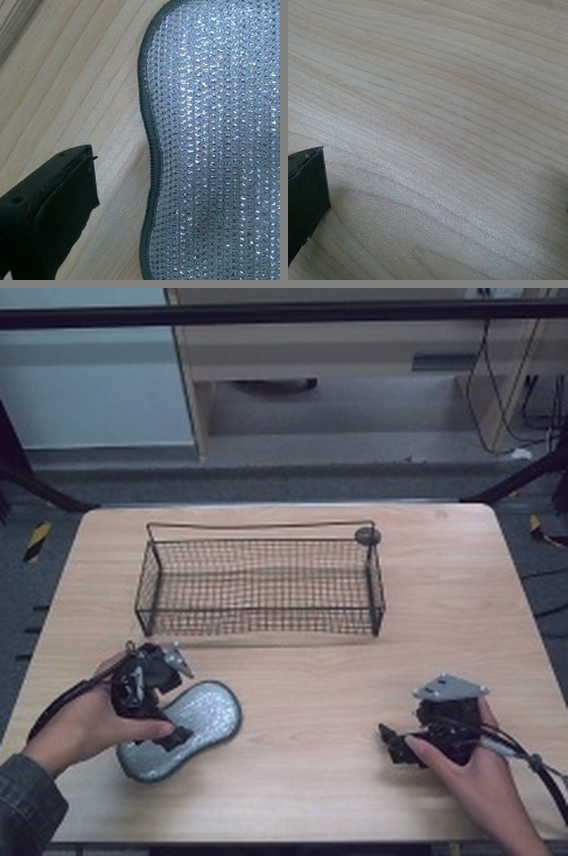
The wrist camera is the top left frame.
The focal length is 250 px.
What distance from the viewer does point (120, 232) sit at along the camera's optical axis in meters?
0.145

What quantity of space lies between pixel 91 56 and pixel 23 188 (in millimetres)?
97

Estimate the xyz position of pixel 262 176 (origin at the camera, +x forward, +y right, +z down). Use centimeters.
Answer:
(11.0, 5.7, 1.7)

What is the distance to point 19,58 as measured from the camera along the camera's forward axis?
15.6cm

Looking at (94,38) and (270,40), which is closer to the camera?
(270,40)

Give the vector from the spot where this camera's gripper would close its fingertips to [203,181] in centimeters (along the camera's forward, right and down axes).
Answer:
(0.8, 0.2, 1.2)

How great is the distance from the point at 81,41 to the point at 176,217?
0.108 meters

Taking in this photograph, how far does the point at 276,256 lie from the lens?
0.108m

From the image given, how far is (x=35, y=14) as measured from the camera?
0.500ft

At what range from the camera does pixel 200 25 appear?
0.377 feet

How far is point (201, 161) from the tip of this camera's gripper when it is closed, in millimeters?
8

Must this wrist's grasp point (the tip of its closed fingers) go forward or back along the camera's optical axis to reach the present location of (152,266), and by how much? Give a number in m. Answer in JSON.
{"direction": "forward", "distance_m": 0.020}

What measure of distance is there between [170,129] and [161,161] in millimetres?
17

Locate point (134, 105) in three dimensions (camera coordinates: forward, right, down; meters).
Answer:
(0.141, -0.002, -0.019)

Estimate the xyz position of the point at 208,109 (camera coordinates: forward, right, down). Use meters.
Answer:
(0.116, 0.032, -0.015)

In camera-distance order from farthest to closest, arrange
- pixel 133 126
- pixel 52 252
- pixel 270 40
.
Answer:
1. pixel 133 126
2. pixel 270 40
3. pixel 52 252

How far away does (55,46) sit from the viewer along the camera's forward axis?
150mm

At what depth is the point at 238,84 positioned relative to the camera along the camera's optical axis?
11.2cm

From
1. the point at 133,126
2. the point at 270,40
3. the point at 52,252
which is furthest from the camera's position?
the point at 133,126

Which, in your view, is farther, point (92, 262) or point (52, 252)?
point (92, 262)

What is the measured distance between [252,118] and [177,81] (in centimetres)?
3.9

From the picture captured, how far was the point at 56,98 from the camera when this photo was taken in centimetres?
15.1

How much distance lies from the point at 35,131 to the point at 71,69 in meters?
0.041

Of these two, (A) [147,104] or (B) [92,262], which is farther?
(B) [92,262]

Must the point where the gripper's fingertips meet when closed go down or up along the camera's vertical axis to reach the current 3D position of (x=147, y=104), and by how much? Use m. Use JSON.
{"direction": "up", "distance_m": 0.025}

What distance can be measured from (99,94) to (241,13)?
0.084 m

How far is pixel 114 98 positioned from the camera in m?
0.144
